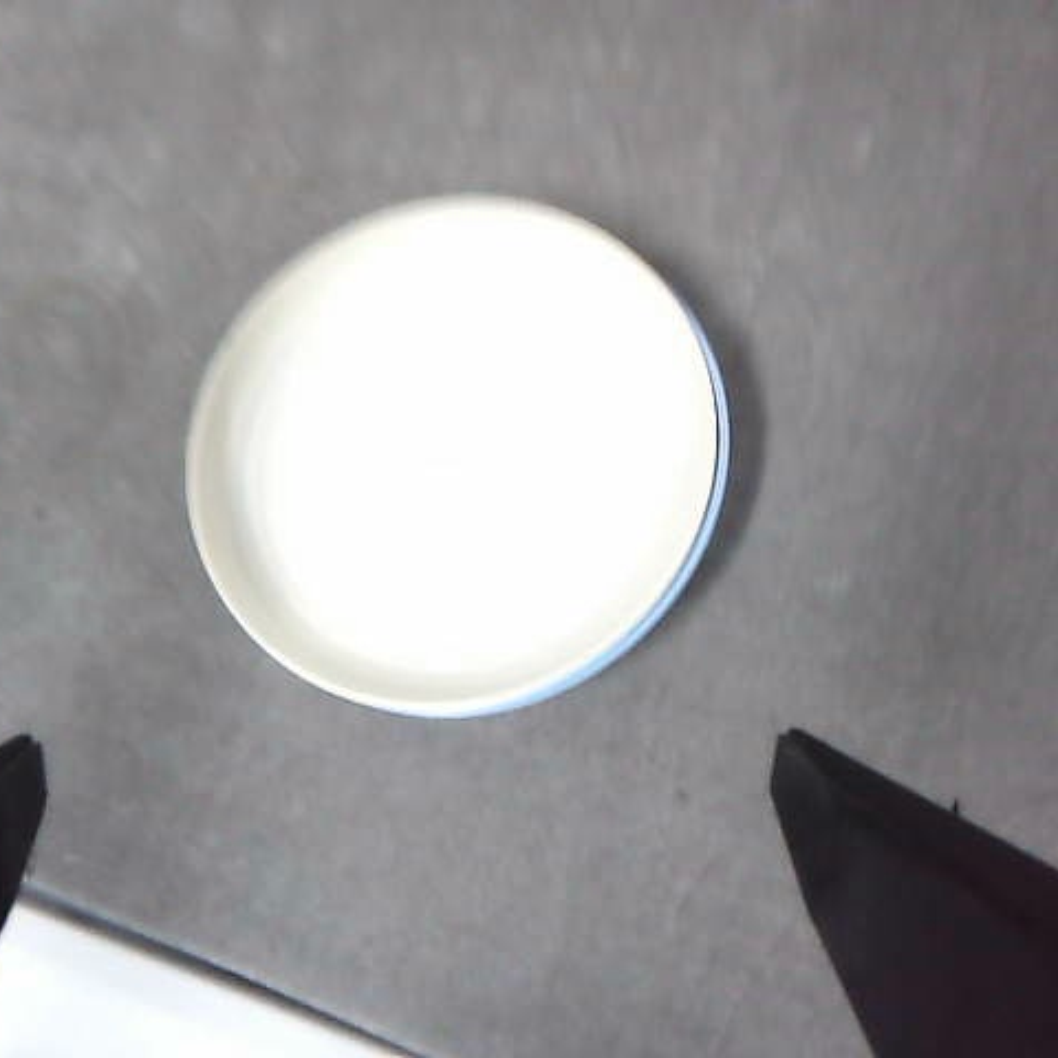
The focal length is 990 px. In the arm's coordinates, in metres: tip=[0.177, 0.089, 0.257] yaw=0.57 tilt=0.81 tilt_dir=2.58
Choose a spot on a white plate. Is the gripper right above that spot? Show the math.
White plate: pixel (457, 461)
Where the gripper would land: (702, 845)
Gap right in the picture ≈ -0.081 m
Gap up in the picture ≈ 0.147 m
Picture right, in the arm's axes = (cos(yaw), sin(yaw)) = (cos(0.57), sin(0.57)) = (0.842, 0.540)
Picture up, in the arm's axes = (-sin(yaw), cos(yaw)) = (-0.540, 0.842)
Move = gap right × picture right + gap up × picture up = -0.081 × (0.842, 0.540) + 0.147 × (-0.540, 0.842) = (-0.148, 0.080) m
Goal = tip + move = (0.177, 0.089) + (-0.148, 0.080) = (0.029, 0.169) m
Distance to move = √((-0.148)² + 0.080²) = 0.168 m
Lined up (within 0.02 m)? 0.168 ≥ 0.02, so no
